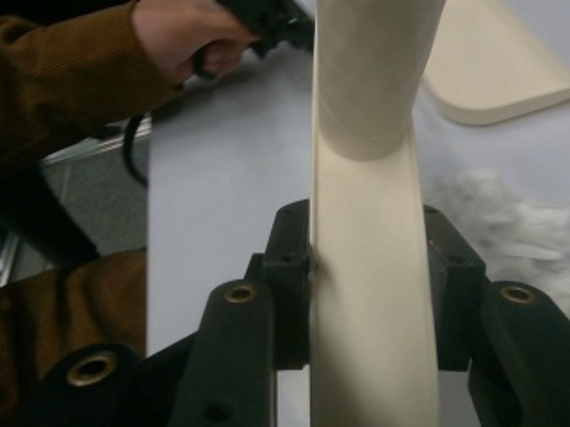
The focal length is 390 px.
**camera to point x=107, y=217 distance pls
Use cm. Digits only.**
117.8

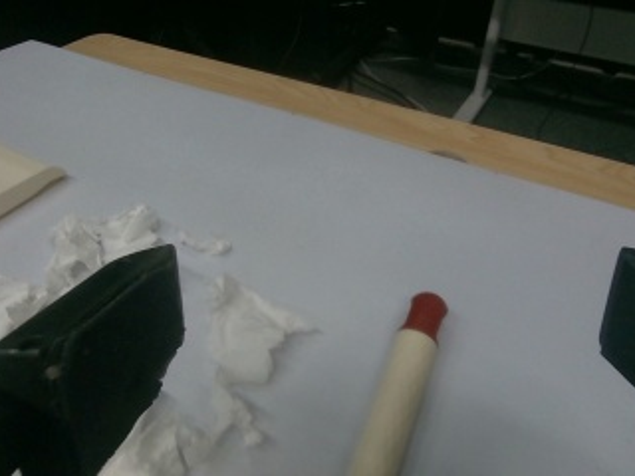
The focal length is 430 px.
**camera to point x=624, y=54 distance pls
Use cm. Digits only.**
128.9

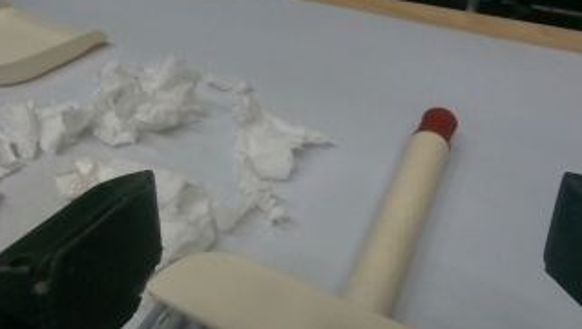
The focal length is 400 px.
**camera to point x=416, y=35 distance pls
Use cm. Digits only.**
35.7

